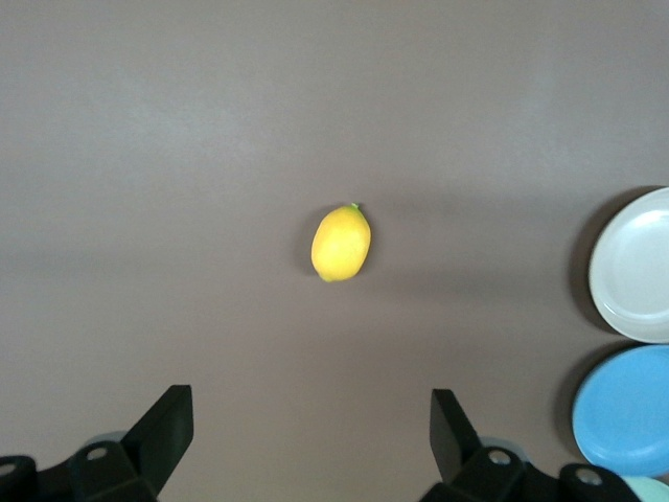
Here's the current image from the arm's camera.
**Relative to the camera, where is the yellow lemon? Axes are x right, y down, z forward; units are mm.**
(5, -12, 438)

